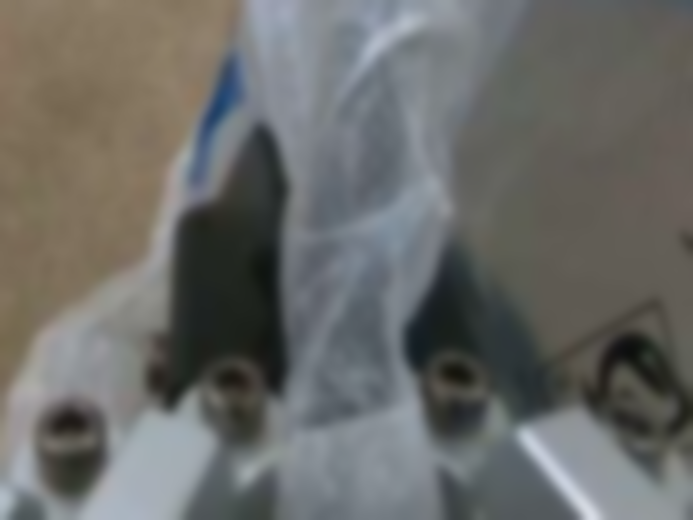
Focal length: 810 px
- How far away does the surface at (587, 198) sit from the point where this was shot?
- 0.232 metres
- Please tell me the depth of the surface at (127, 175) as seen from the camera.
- 0.434 metres
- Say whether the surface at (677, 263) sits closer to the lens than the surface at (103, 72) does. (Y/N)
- Y
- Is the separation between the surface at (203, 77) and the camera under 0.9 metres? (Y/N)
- Y
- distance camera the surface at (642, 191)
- 0.229 metres
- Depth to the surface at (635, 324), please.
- 0.246 metres
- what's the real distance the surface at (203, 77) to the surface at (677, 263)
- 0.302 metres
